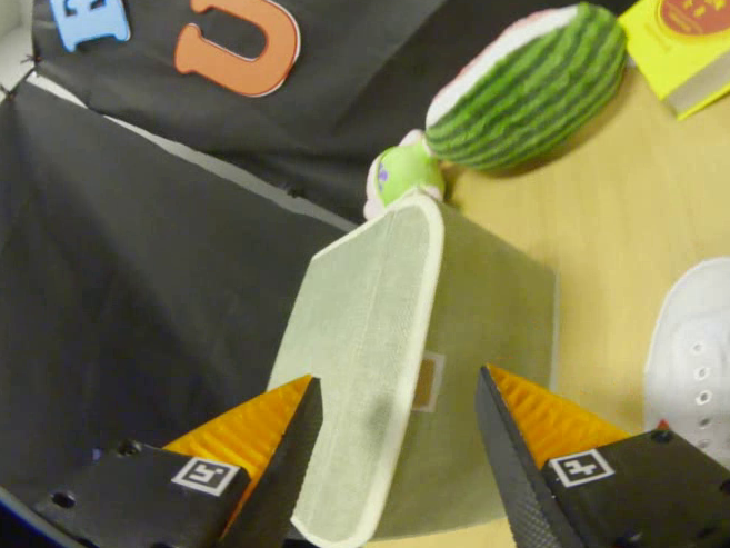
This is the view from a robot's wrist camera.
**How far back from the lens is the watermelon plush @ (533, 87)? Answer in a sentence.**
Looking through the camera, the watermelon plush @ (533, 87) is about 27.3 cm away.

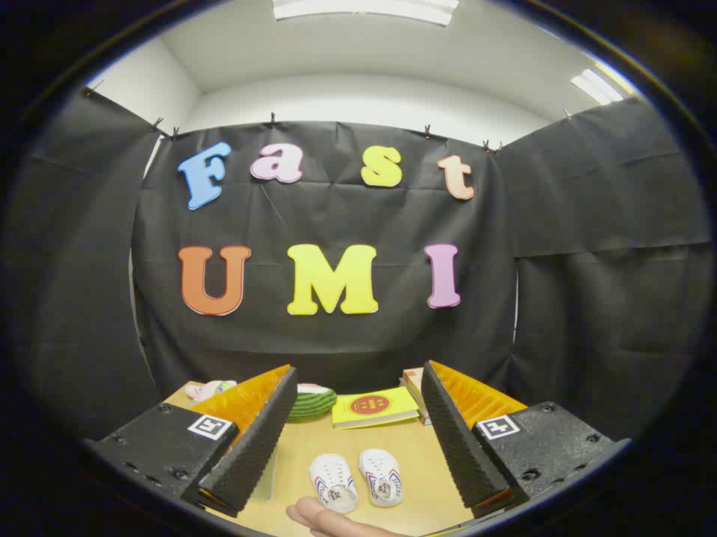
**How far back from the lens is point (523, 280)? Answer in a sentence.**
Looking through the camera, point (523, 280) is about 102.4 cm away.

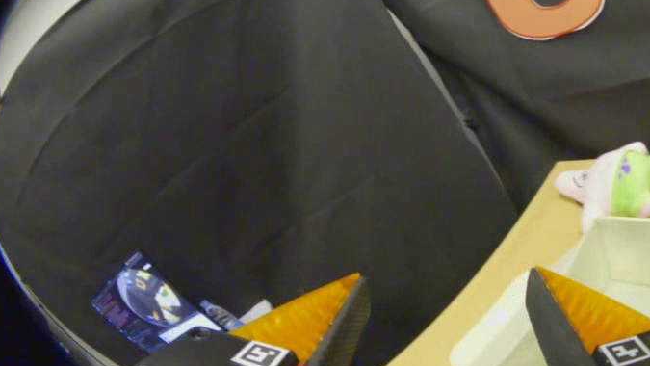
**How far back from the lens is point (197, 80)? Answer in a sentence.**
Looking through the camera, point (197, 80) is about 71.0 cm away.

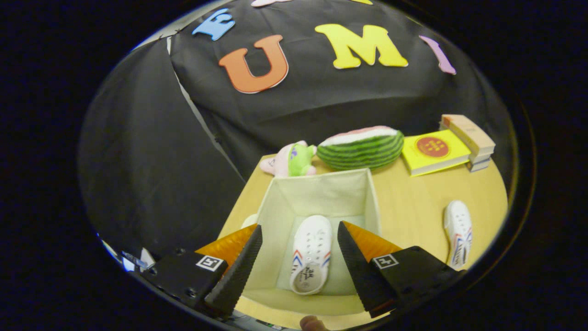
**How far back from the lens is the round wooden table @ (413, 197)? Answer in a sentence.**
Looking through the camera, the round wooden table @ (413, 197) is about 31.0 cm away.

